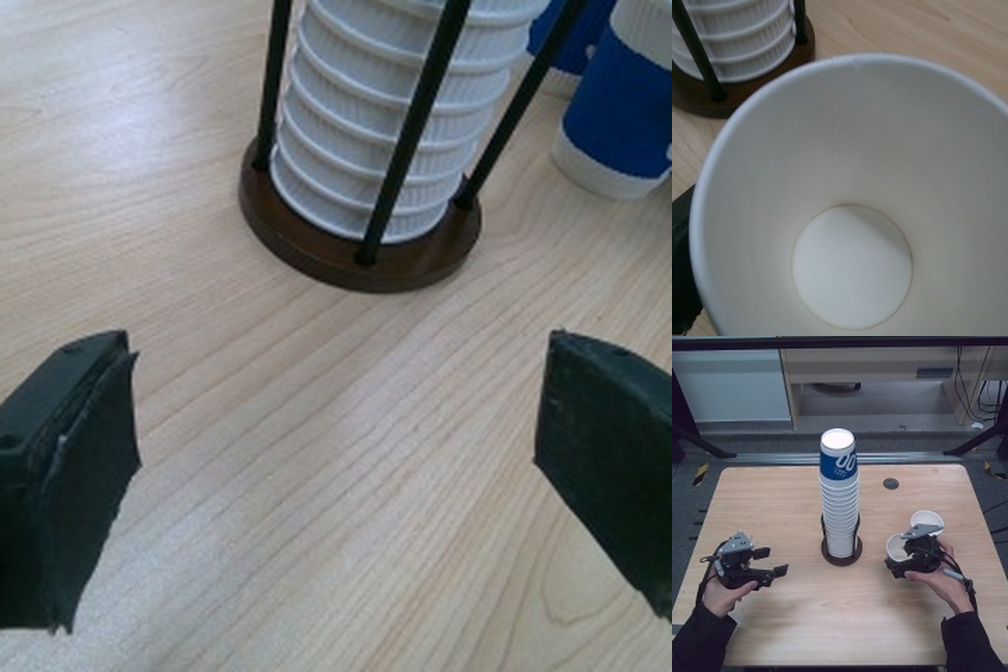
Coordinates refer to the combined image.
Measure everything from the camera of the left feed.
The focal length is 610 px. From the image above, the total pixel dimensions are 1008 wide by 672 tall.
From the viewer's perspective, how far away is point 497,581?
0.612 ft

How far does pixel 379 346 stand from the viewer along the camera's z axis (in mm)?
230

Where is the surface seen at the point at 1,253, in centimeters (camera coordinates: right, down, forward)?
(-12.3, -3.0, 21.2)

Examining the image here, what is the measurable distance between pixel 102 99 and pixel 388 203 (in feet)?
0.520

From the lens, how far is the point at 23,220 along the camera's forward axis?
0.223 m

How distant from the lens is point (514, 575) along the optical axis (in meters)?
0.189

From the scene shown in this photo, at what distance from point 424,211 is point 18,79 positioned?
201 mm

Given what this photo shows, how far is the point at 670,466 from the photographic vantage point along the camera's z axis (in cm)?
7.6

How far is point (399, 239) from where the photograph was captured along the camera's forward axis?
24.8cm

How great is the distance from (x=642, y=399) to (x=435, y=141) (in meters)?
0.151

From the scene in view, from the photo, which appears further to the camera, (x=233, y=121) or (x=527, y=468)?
(x=233, y=121)

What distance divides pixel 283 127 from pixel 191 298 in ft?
0.249

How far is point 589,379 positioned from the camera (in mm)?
92

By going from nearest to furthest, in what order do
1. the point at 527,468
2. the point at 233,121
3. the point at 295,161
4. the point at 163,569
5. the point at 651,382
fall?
the point at 651,382, the point at 163,569, the point at 527,468, the point at 295,161, the point at 233,121

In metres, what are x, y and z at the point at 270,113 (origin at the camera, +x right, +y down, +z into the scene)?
(-0.027, -0.088, 0.238)

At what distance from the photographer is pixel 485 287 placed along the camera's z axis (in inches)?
10.43

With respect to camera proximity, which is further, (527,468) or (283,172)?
(283,172)
